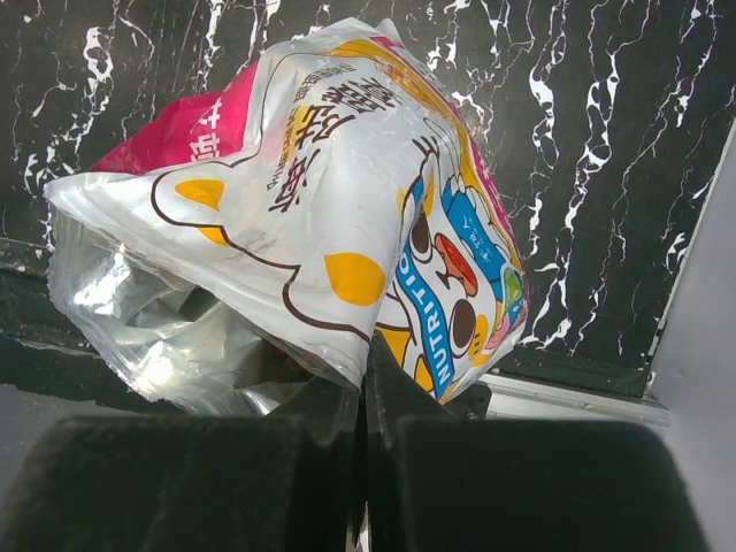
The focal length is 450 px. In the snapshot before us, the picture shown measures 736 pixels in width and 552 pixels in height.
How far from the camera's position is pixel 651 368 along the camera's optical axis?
1.503 ft

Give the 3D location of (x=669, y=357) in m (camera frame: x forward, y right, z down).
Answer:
(0.455, 0.307, 0.078)

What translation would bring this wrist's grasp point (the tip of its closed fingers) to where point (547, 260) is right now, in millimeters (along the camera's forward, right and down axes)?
(281, 173, -39)

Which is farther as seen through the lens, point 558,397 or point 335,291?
point 558,397

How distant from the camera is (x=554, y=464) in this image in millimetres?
31

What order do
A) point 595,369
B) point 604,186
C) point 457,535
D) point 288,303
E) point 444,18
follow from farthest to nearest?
1. point 595,369
2. point 604,186
3. point 444,18
4. point 288,303
5. point 457,535

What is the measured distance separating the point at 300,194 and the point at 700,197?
1.446 ft

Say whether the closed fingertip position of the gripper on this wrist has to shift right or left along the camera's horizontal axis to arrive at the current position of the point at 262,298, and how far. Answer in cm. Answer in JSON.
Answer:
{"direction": "left", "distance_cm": 2.3}

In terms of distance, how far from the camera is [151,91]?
39.5cm

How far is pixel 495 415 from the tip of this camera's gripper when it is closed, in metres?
0.369

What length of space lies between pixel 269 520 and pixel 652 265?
0.492m

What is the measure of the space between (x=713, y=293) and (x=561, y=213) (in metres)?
0.157

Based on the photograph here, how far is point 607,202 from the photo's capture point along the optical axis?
0.418 meters

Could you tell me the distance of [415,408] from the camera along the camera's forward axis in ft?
0.272

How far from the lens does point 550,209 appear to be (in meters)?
0.420

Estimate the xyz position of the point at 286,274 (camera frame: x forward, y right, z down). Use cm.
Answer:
(11.2, -2.0, -0.2)

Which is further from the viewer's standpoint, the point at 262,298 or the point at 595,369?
the point at 595,369

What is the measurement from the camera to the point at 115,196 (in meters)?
0.123

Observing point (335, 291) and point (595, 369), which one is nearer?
point (335, 291)

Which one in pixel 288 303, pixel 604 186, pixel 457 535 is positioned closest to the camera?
pixel 457 535

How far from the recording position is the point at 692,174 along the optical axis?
1.353 ft

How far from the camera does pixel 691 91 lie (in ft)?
1.300

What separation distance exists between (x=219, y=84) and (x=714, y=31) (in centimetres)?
43.2

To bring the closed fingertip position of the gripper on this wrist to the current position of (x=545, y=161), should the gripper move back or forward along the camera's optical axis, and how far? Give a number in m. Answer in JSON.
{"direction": "forward", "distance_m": 0.261}

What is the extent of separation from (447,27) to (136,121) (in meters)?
0.287

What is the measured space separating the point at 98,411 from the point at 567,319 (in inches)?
19.23

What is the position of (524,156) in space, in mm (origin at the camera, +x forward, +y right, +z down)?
(409, 142, -112)
